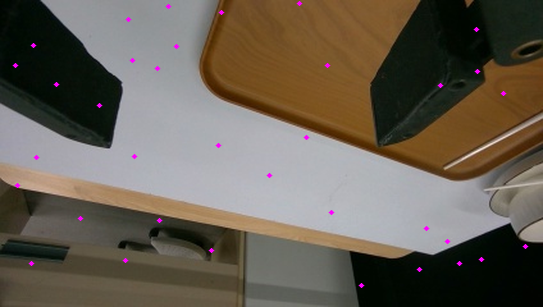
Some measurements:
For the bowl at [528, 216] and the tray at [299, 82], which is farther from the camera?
bowl
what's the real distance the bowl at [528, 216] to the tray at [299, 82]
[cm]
34.7
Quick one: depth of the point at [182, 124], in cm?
29.6
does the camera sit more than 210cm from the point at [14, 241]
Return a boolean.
False
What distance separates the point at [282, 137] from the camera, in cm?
31.5
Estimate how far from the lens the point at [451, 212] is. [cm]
46.4
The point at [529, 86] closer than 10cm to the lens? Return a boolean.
False
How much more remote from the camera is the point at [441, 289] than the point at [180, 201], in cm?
73.2
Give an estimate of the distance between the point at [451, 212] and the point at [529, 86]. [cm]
26.1
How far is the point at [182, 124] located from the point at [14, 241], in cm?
121.6
